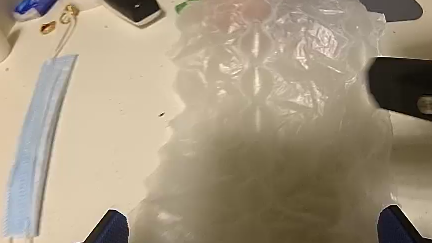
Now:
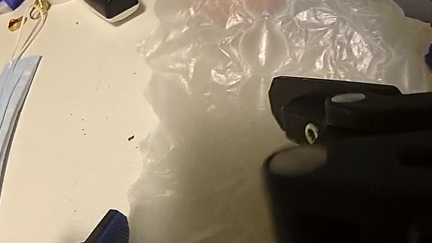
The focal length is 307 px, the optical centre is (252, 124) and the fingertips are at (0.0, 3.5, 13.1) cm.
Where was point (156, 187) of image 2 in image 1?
[183, 163]
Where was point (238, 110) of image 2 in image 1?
[241, 94]
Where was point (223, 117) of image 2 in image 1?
[230, 99]
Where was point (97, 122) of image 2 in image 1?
[133, 104]
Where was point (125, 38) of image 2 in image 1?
[151, 38]
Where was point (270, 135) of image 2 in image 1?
[266, 116]
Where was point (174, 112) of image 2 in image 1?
[194, 98]
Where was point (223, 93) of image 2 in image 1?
[228, 80]
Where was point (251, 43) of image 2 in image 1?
[247, 43]
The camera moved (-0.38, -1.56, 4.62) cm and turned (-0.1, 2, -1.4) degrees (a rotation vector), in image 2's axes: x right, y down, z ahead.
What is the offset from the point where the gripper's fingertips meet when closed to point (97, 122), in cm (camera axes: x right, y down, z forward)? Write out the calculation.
Same point in image 1: (133, 104)
Lens distortion: too large to triangulate
Depth by eye: about 15.8 cm
Right of the camera: about -8.7 cm
Down from the camera: about -0.1 cm
Offset = (right, down, depth) - fingertips = (-8.7, -0.1, 15.8) - (0.0, 3.5, 13.1) = (-8.7, -3.6, 2.7) cm
Would closing now pinch that exact spot? no
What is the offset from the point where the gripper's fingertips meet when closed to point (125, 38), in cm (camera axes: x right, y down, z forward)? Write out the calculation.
Same point in image 1: (151, 38)
Lens distortion: too large to triangulate
Depth by eye: about 20.3 cm
Right of the camera: about -9.2 cm
Down from the camera: about -6.2 cm
Offset = (right, down, depth) - fingertips = (-9.2, -6.2, 20.3) - (0.0, 3.5, 13.1) = (-9.2, -9.7, 7.2) cm
Would closing now pinch that exact spot? no
